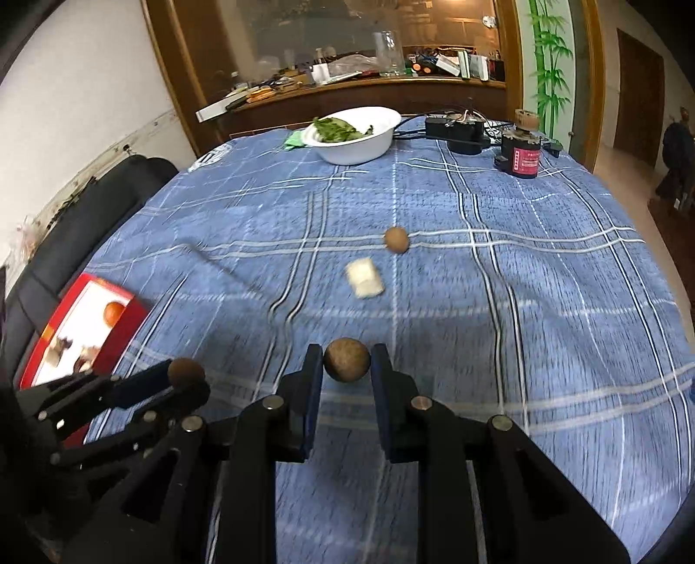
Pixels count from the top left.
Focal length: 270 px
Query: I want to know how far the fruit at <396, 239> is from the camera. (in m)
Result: 0.206 m.
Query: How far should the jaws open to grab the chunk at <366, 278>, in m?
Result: 0.021 m.
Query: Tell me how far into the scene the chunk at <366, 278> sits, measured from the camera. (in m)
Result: 0.176 m.
